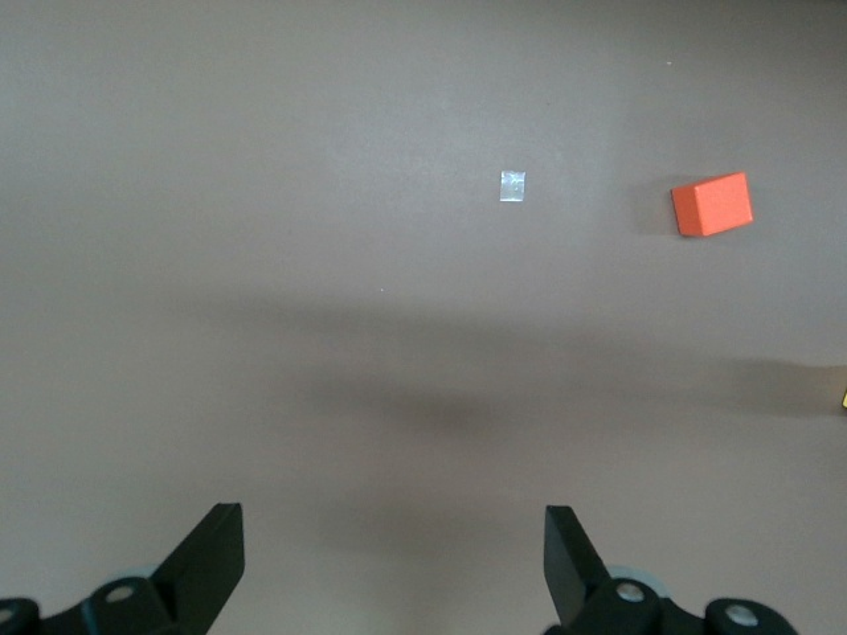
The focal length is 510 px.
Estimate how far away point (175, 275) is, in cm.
54.4
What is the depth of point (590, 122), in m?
0.513
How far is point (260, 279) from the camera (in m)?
0.544
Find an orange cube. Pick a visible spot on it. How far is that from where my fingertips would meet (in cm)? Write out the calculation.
Where the fingertips would meet: at (395, 517), depth ≈ 16.4 cm
Orange cube: at (710, 205), depth ≈ 48.3 cm
Forward = object depth − fingertip depth = 48.3 − 16.4 = 31.9 cm
Right of the fingertips ≈ 27.8 cm
Down from the fingertips ≈ -17.4 cm
Distance = √(forward² + right² + down²) = √(31.9² + 27.8² + (-17.4)²) = 45.8 cm
